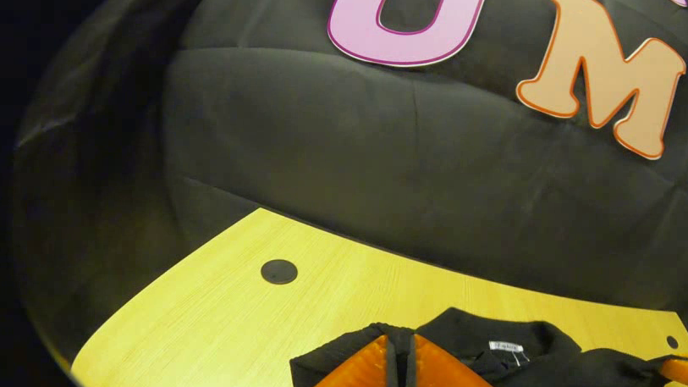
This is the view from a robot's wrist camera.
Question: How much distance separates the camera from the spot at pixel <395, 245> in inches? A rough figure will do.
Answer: 20 in.

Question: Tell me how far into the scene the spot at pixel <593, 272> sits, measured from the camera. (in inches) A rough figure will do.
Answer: 15 in.

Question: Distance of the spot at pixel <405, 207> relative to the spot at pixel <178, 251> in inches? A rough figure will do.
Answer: 30 in.

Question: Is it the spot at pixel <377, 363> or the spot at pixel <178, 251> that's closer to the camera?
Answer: The spot at pixel <377, 363>.

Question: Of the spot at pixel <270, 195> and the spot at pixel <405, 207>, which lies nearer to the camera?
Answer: The spot at pixel <405, 207>.

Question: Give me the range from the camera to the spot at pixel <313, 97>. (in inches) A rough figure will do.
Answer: 19 in.

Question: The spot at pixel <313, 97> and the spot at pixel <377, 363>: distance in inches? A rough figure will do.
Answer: 19 in.

